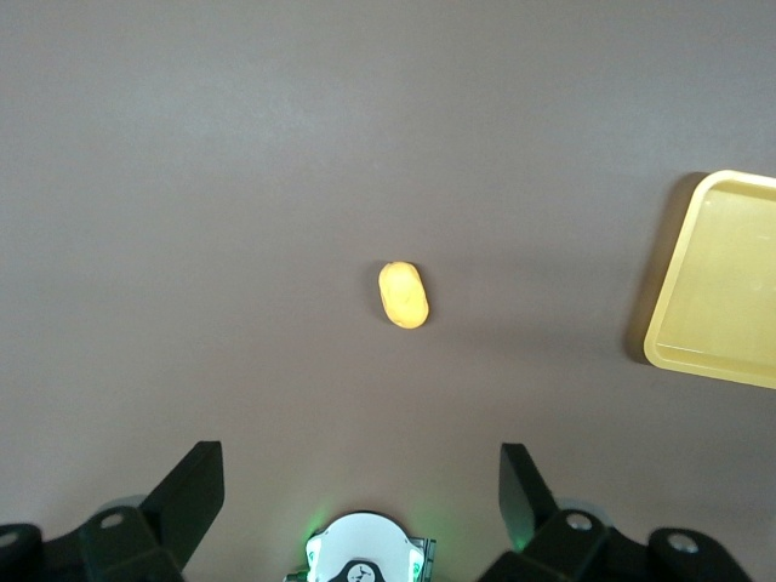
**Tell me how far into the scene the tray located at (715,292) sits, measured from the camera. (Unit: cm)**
61.3 centimeters.

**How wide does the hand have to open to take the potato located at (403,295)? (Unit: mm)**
54 millimeters.

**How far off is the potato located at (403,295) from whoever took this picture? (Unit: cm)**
57.5 centimeters.

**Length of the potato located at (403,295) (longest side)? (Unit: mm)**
87 millimeters.

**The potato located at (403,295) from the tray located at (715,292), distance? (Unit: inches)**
16.3 inches.

